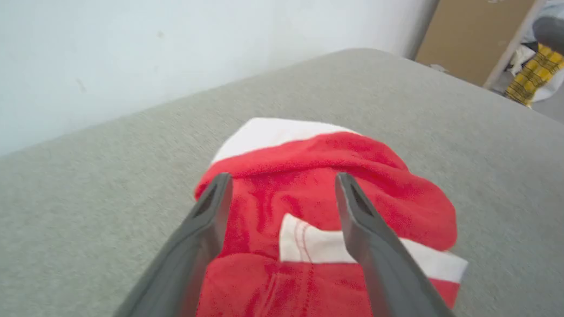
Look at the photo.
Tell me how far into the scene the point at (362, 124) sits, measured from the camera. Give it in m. approx. 0.303 m
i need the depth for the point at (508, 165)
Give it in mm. approx. 275 mm
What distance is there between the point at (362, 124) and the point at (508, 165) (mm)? approx. 161 mm
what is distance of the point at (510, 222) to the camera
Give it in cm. approx. 22.1 cm
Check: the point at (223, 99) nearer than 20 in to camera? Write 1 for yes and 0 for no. 1
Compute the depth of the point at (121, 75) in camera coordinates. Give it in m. approx. 0.402 m
